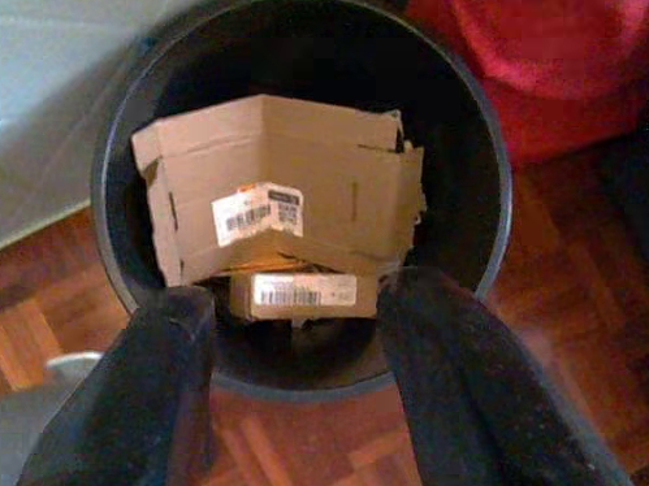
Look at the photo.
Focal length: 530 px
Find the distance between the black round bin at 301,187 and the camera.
47.1 cm.

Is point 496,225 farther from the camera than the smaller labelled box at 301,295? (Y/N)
N.

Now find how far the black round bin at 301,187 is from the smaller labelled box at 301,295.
9.6 cm.

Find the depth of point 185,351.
7.0 cm.

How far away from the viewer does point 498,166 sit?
38.1 cm.

